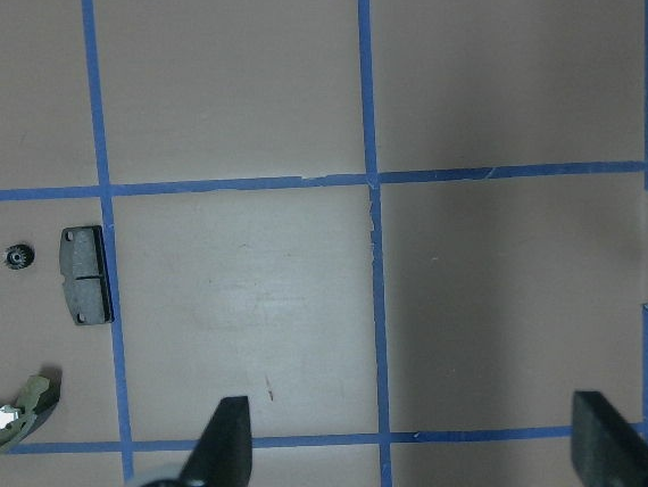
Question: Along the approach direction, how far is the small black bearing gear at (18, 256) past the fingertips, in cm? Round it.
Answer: approximately 31cm

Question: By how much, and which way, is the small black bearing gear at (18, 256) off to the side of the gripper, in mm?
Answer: left: 327mm

